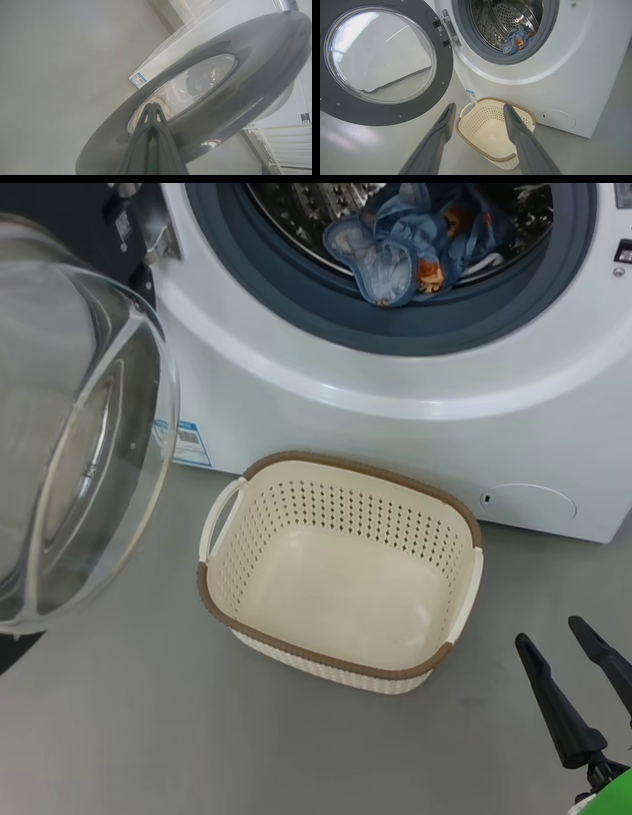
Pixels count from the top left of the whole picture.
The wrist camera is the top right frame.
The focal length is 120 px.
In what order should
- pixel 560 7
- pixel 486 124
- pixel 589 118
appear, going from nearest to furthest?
1. pixel 560 7
2. pixel 589 118
3. pixel 486 124

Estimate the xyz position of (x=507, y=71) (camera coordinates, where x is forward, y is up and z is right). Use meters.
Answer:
(0.446, 0.061, 0.116)

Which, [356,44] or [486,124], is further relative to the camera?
[486,124]

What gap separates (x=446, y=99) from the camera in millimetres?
928

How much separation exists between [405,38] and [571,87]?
524mm

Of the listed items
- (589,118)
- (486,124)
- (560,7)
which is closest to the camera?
(560,7)

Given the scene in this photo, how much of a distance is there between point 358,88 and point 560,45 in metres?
0.583

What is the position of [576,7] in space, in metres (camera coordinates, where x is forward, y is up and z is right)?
(0.227, 0.162, 0.201)

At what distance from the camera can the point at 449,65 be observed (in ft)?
1.680

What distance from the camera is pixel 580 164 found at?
14.12 inches

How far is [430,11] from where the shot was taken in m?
0.404

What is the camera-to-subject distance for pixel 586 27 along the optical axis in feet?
0.753

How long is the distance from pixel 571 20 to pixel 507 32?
0.459 m

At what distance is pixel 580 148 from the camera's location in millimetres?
394

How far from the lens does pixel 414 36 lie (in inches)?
15.90

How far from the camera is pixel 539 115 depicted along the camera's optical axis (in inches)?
18.00

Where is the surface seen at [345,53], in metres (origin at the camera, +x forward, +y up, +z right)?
(0.321, 0.099, -0.372)

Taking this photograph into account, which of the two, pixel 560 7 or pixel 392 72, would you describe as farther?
pixel 392 72

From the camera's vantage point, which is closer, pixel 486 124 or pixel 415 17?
pixel 415 17

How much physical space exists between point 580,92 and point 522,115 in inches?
7.85

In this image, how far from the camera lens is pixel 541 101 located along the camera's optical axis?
409 millimetres

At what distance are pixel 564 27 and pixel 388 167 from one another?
92.5 cm

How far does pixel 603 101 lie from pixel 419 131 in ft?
2.813
